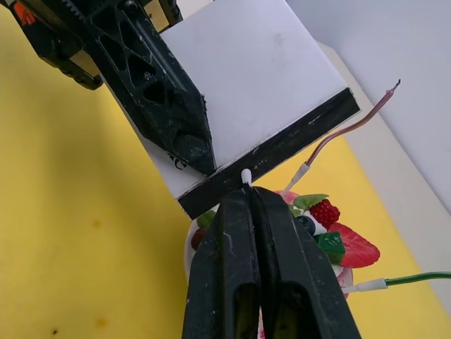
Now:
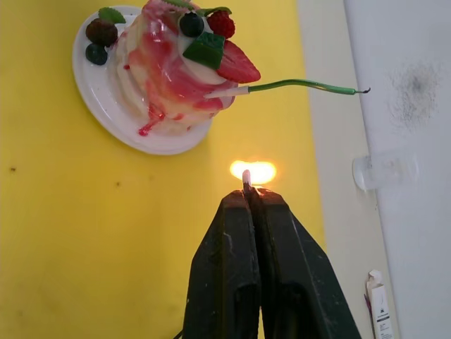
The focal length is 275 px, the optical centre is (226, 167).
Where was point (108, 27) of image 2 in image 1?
hidden
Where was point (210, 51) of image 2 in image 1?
[331, 251]
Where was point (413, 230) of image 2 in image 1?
out of view
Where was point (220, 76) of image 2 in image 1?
[343, 267]
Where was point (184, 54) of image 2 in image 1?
hidden
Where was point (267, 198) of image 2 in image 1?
on the gripper
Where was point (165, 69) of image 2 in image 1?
hidden
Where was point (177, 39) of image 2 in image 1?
hidden
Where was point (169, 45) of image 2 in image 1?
hidden
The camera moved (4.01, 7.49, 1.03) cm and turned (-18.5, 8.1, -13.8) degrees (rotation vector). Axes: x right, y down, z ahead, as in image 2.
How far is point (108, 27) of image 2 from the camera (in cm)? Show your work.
Same point in image 1: hidden, so can't triangulate
Depth by eye ≈ 18.8 cm
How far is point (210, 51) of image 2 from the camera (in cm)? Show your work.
Same point in image 1: (331, 251)
Lens distortion: small
With the camera's turn undone = (331, 251) rotated by (18.5, -8.1, 13.8) degrees = (274, 175)
Parallax in y = 175 − 51 = 124 px
Pixels from centre = 175 − 167 = 8 px
Depth = (focal length × move down − pixels from centre × move ahead) ÷ parallax = (275 × 7.49 − 8 × 1.03) ÷ 124 = (2059.75 − 8.24) ÷ 124 = 2051.51 ÷ 124 = 16.5 cm
